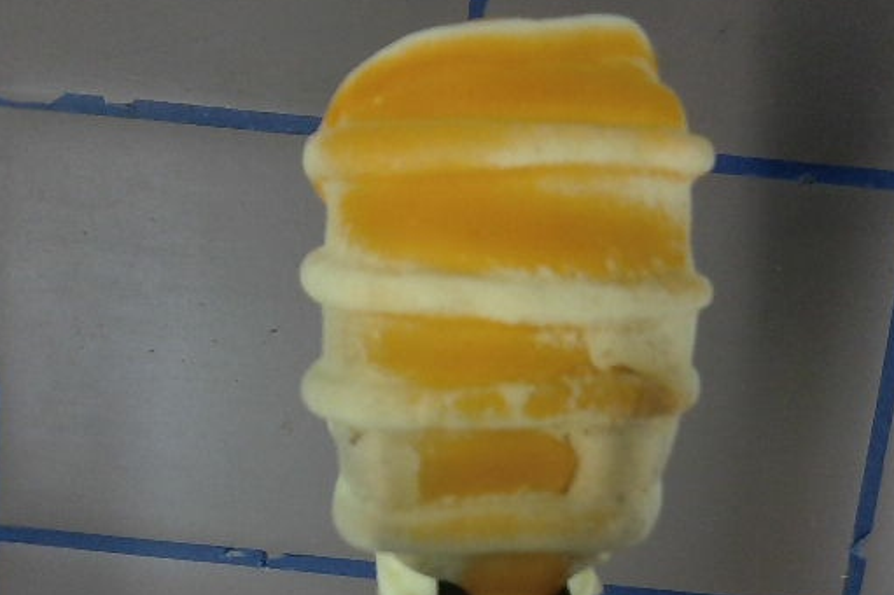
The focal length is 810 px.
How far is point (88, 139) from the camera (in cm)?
42.3
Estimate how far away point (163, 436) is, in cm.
44.4
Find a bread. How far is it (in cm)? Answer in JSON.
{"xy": [504, 326], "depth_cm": 13.9}
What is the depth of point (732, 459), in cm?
44.2
